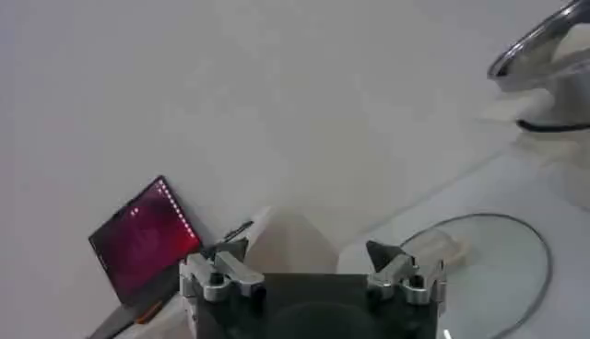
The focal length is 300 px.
What's the spatial distance between the cover at <502, 268> and the laptop at <143, 243> (inches)? Just the number.
Answer:
36.2
Estimate the distance between the camera and the laptop at <143, 243>. Answer in inches. Just the number.
Answer:
36.9
Compute the depth of the cover at <502, 268> in camera coordinates. Answer in inches. Just the number.
Answer:
16.2
Which of the two, point <239, 47> or point <445, 227>, is further from the camera?
Answer:
point <239, 47>
I'm trying to figure out how much farther back point <147, 41> is than point <517, 226>. Any idea (inches)? Just the number.
Answer:
12.3
Is point <179, 85> further away from the camera than point <468, 120>?
Answer:
Yep
Tell me how far into the scene point <293, 240> sits, measured from the camera. Answer in inches. Just the number.
Answer:
33.7
